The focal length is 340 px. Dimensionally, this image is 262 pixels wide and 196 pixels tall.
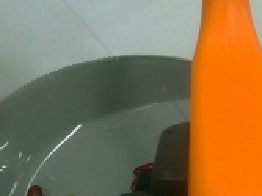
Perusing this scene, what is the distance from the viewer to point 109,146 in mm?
218

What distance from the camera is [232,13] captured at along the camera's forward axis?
0.342 ft

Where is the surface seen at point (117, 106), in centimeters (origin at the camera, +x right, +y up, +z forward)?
(-0.9, -0.6, 23.9)

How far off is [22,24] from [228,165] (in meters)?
0.32

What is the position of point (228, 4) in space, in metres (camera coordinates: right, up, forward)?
(0.030, 0.029, 0.106)

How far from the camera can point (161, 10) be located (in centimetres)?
32.9

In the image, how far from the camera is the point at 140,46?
0.961ft

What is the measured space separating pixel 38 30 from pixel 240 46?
0.27 meters

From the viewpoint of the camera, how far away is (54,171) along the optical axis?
212 millimetres

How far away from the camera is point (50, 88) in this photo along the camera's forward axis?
0.732ft

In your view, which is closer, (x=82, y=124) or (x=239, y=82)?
(x=239, y=82)

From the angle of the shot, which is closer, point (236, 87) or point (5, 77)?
point (236, 87)

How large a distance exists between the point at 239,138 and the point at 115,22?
26.5 cm

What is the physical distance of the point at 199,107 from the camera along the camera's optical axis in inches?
3.38

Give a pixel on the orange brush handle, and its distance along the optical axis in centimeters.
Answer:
(240,138), 7.7 centimeters

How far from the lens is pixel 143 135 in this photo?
0.716ft

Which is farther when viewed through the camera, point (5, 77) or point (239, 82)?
point (5, 77)

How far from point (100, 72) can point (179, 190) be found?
0.532ft
